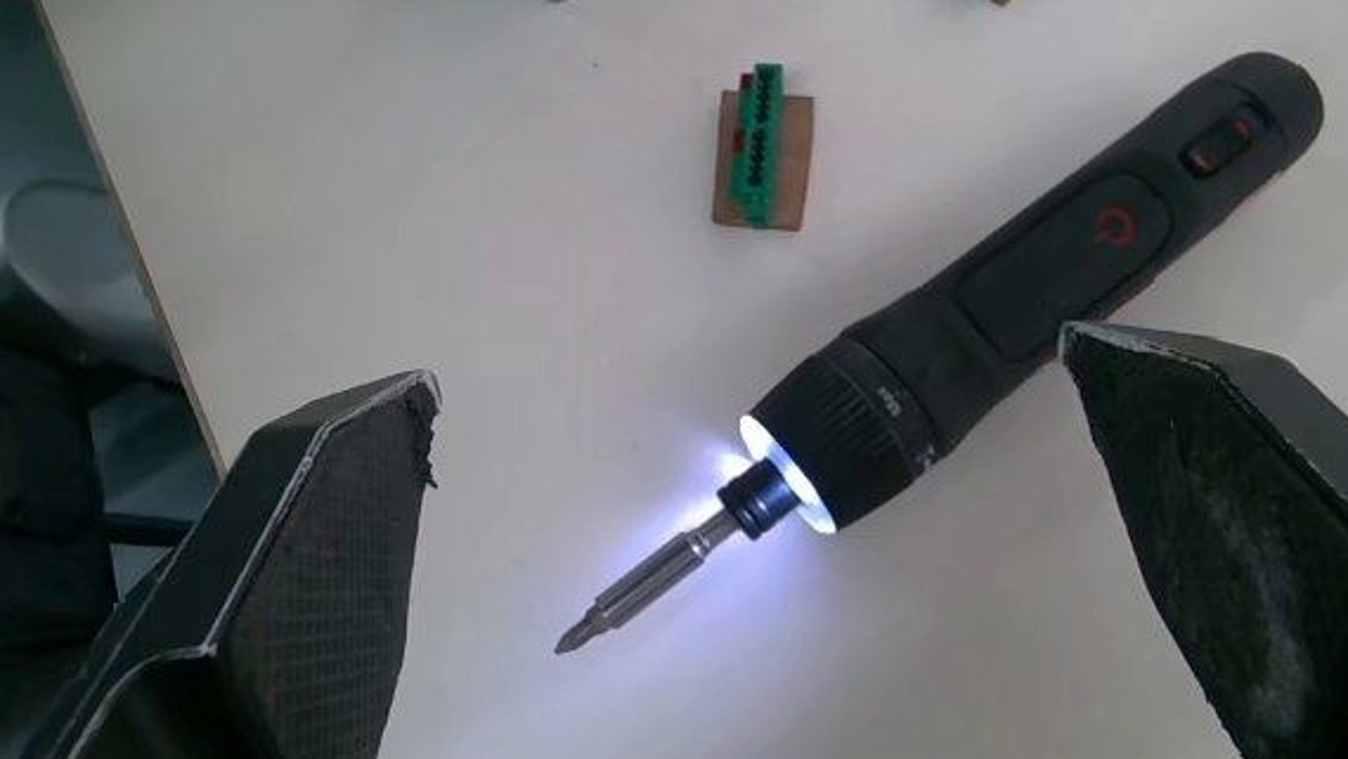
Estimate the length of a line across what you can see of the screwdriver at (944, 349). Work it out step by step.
Physical size ~ 21.9 cm
Opposite edges: (605, 632), (1290, 61)
Apparent size = sqrt((1290 - 605)**2 + (632 - 61)**2) = 892 px
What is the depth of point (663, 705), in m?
0.224
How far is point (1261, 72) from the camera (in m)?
0.224
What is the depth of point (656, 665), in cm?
22.7
